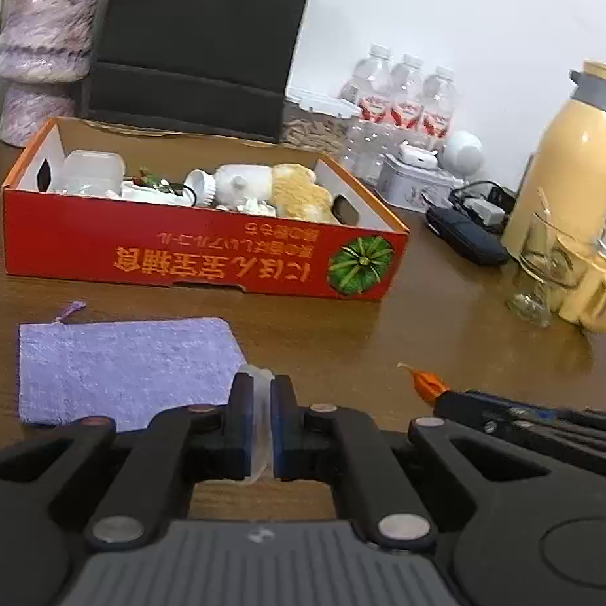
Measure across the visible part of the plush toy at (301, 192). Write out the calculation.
Real span ~ 6.3 cm
Edges: (271, 190), (331, 194)
Span in the image = sqrt((331 - 271)**2 + (194 - 190)**2) = 60 px
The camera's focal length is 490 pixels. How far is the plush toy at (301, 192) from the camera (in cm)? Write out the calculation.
Depth = focal length * real span / span in the image = 490 * 6.3 / 60 = 51.5 cm
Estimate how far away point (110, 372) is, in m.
0.267
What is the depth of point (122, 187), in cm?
45.5
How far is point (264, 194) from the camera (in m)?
0.520
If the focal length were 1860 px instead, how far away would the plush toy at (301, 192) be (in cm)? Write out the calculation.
Depth = focal length * real span / span in the image = 1860 * 6.3 / 60 = 195.3 cm
